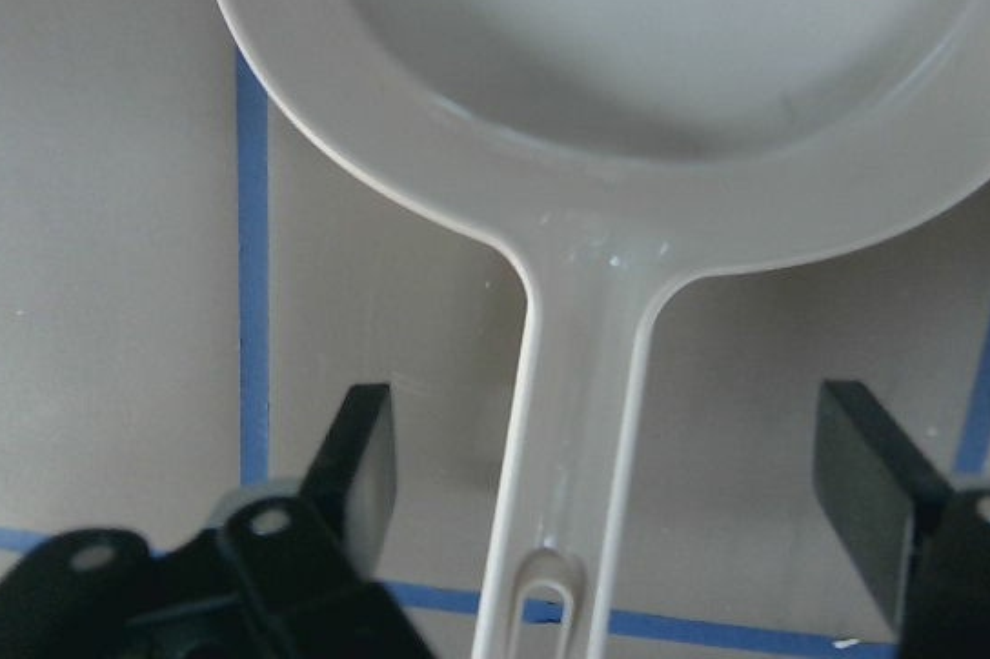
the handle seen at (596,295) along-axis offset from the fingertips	60 mm
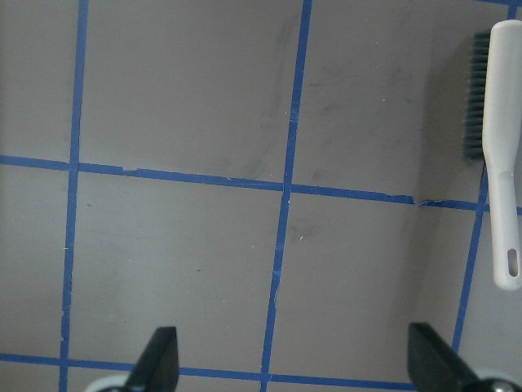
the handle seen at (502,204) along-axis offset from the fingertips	235 mm
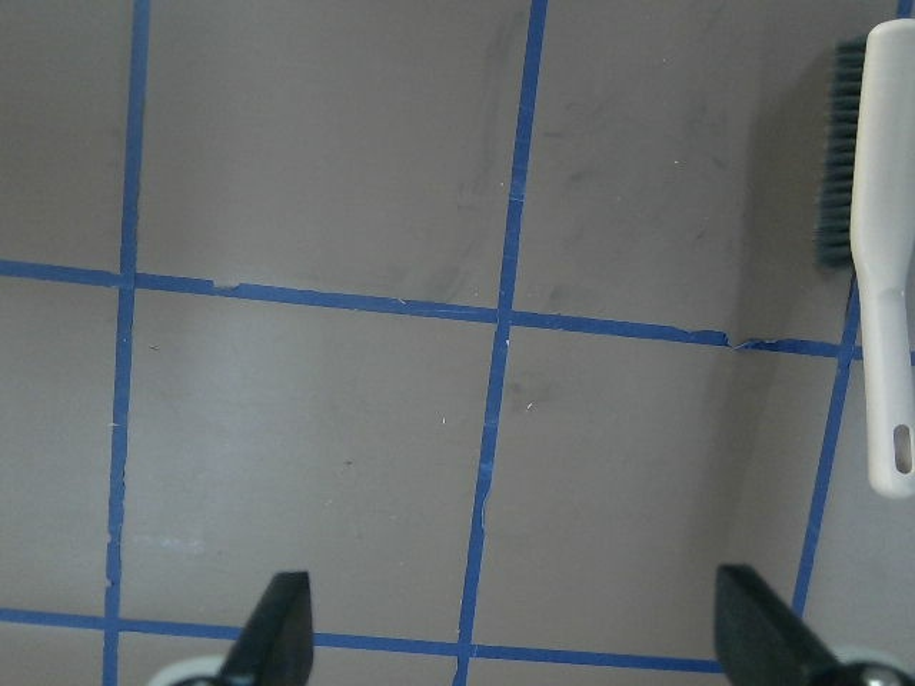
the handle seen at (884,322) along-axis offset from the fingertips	236 mm
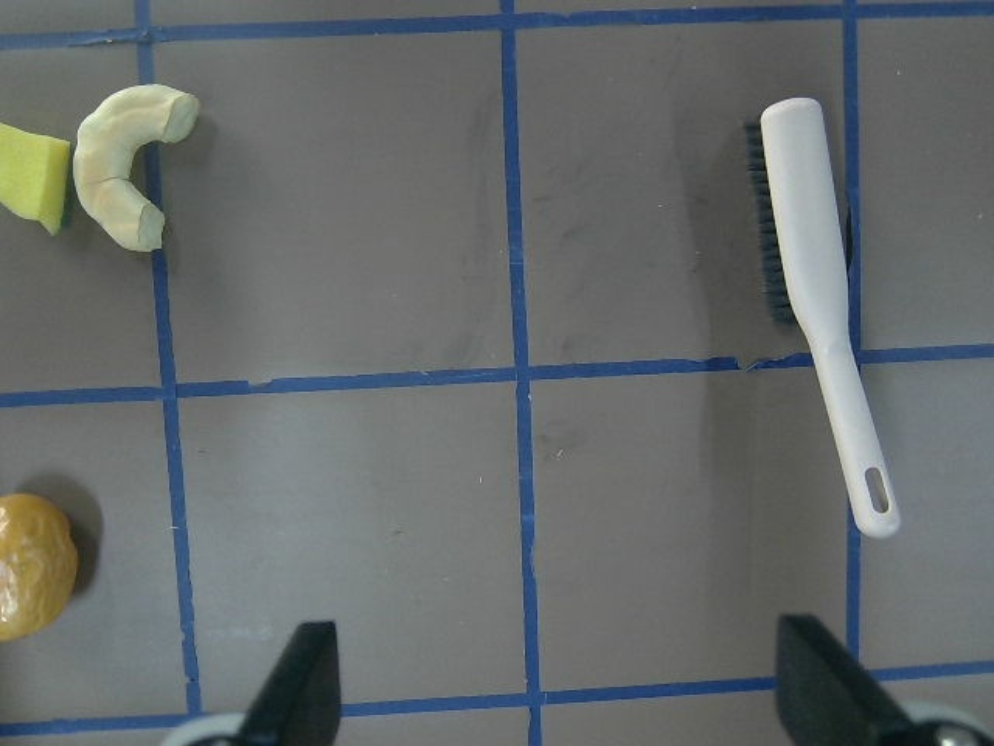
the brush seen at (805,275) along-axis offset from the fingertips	307 mm
